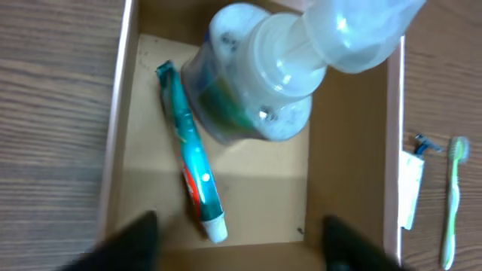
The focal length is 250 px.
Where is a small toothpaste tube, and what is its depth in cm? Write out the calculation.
Position in the image: (193, 157)
Opposite edges: (179, 156), (203, 148)
Span in pixels = √((203 − 179)² + (156 − 148)²) = 25 px
Real span ≈ 1.8 cm
Depth = focal length × real span / span in pixels = 250 × 1.8 / 25 = 18.0 cm
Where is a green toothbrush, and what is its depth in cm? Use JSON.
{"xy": [459, 142], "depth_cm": 36.2}
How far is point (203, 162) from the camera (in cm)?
17.9
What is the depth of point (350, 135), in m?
0.215
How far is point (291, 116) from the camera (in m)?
0.136
